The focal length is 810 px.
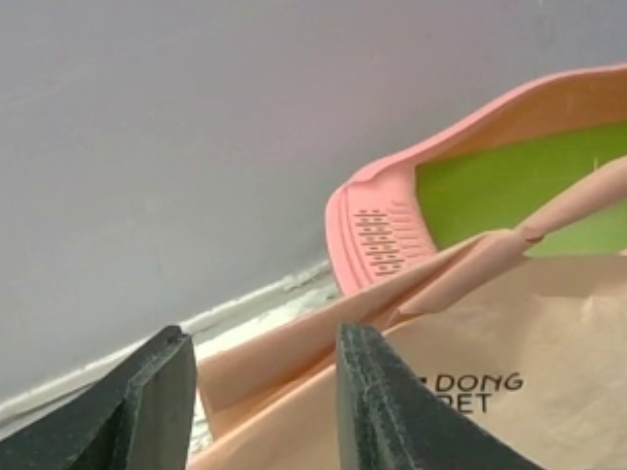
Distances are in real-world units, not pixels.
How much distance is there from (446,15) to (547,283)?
1.597 ft

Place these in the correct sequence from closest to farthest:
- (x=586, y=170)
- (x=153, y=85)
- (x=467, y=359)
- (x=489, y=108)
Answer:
(x=467, y=359)
(x=153, y=85)
(x=489, y=108)
(x=586, y=170)

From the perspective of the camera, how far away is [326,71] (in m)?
0.675

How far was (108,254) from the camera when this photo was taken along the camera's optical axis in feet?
2.101

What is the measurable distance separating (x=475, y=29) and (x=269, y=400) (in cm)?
56.4

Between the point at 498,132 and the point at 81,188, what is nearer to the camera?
the point at 81,188

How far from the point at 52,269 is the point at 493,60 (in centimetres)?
44.0

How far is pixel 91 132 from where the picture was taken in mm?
592

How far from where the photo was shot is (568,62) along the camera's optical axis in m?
0.814

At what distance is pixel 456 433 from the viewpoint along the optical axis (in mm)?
92

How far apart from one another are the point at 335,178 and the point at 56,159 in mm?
248

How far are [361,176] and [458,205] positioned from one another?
0.111 meters

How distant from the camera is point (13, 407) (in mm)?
640

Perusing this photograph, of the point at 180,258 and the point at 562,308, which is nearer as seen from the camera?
the point at 562,308

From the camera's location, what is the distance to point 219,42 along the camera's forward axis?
2.018 feet

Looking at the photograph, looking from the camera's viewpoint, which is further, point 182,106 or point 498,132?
point 498,132

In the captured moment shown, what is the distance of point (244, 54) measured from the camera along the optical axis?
629mm

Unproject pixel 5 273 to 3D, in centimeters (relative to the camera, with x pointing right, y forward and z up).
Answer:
(-23.1, 60.2, -2.9)

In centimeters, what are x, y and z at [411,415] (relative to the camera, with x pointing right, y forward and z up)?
(1.2, 9.7, -2.2)

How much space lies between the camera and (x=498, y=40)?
75.6 cm

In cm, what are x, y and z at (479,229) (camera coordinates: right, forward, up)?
(14.8, 72.3, 0.4)

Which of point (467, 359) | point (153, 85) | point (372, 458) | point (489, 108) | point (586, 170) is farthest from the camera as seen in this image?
point (586, 170)

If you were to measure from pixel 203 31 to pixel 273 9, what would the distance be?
0.060 meters
